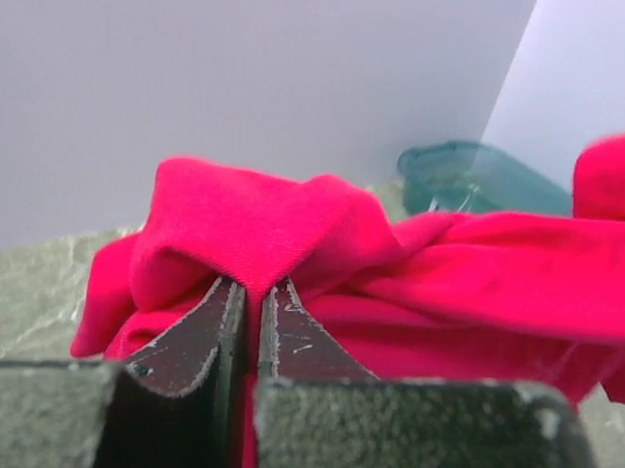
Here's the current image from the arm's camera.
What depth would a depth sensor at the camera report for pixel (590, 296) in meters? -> 0.185 meters.
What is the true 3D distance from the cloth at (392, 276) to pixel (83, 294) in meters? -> 0.588 meters.
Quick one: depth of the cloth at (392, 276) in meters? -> 0.172 meters.
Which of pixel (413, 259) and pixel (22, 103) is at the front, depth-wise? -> Pixel (413, 259).
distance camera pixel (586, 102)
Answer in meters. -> 0.883 meters.
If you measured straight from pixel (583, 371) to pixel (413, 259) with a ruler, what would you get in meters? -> 0.090 meters.
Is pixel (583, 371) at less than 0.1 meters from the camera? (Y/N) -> N.
